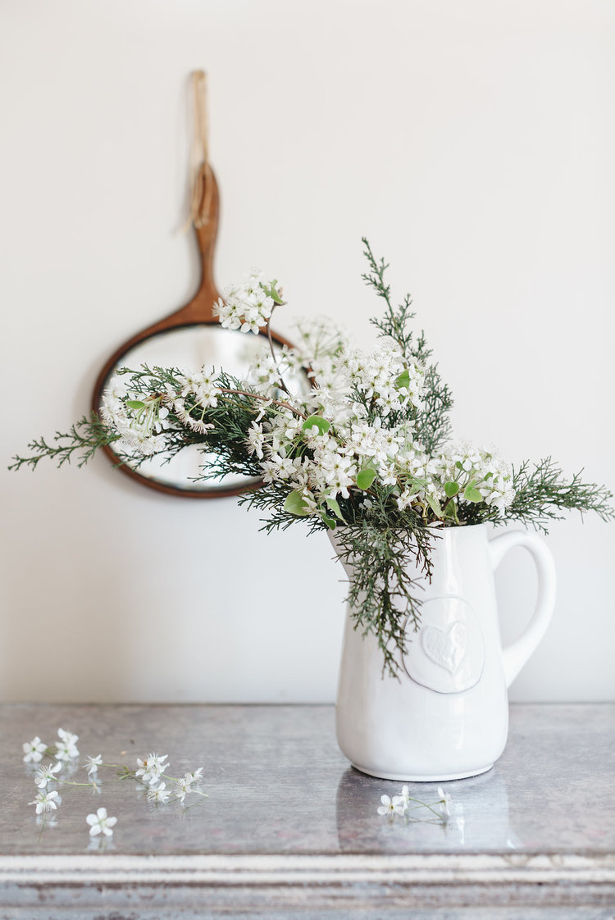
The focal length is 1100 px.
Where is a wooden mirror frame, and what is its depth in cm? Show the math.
Position in the image: (183, 321)
Edges: (158, 491), (208, 166)
Size in pixels = √((208 - 158)² + (491 - 166)²) = 329 px
Real size ≈ 32.8 cm
Depth = focal length · real size / size in pixels = 1100 · 32.8 / 329 = 109.7 cm
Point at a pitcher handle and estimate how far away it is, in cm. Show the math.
Position in the image: (542, 600)
Edges: (507, 686), (527, 534)
Size in pixels = √((527 - 507)² + (686 - 534)²) = 153 px
Real size ≈ 12.8 cm
Depth = focal length · real size / size in pixels = 1100 · 12.8 / 153 = 92.0 cm
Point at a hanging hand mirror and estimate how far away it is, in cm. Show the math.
Position in the image: (192, 343)
Edges: (177, 494), (202, 75)
Size in pixels = √((202 - 177)² + (494 - 75)²) = 420 px
Real size ≈ 41.5 cm
Depth = focal length · real size / size in pixels = 1100 · 41.5 / 420 = 108.7 cm
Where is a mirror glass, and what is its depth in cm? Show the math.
Position in the image: (194, 358)
Edges: (181, 492), (207, 323)
Size in pixels = √((207 - 181)² + (492 - 323)²) = 171 px
Real size ≈ 16.9 cm
Depth = focal length · real size / size in pixels = 1100 · 16.9 / 171 = 108.7 cm
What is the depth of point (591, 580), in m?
1.100
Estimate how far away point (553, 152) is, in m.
1.102
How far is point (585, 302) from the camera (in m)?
1.101
